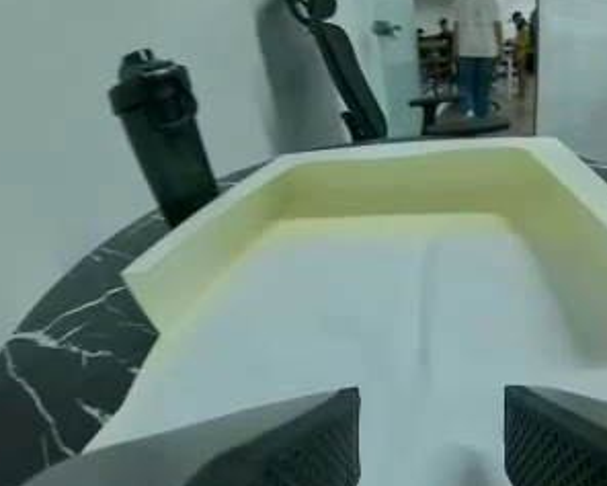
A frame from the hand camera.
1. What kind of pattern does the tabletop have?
It has white, marble-like veins running across a dark surface.
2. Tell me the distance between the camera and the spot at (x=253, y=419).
78 millimeters
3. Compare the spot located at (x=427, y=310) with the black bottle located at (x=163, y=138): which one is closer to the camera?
the spot located at (x=427, y=310)
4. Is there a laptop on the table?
No, there isn't.
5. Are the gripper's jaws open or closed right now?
The gripper is open, with a gap between its two jaws.
